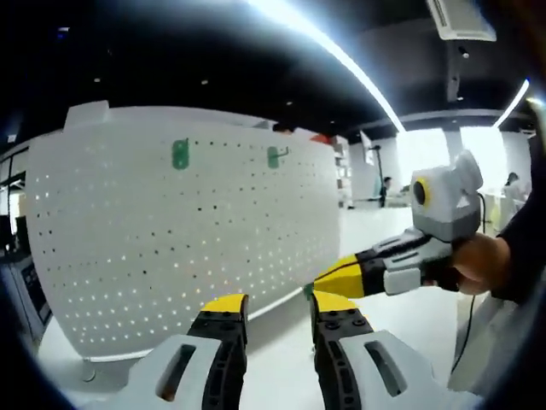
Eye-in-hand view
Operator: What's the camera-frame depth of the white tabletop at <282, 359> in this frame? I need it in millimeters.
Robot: The white tabletop at <282, 359> sits about 206 mm away.
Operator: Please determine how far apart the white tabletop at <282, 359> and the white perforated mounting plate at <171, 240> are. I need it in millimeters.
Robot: They're about 245 mm apart.
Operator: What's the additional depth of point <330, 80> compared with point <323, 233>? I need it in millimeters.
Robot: 1990 mm behind.
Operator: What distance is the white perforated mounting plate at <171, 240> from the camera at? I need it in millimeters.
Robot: Close to 227 mm.
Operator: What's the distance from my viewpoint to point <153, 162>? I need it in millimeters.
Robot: The depth is 207 mm.
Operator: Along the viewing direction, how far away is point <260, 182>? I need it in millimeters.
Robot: It's 334 mm away.
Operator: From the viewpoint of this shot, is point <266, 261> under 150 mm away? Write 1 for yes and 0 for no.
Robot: 0
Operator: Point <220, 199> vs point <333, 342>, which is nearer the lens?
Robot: Pretty sure it's point <333, 342>.
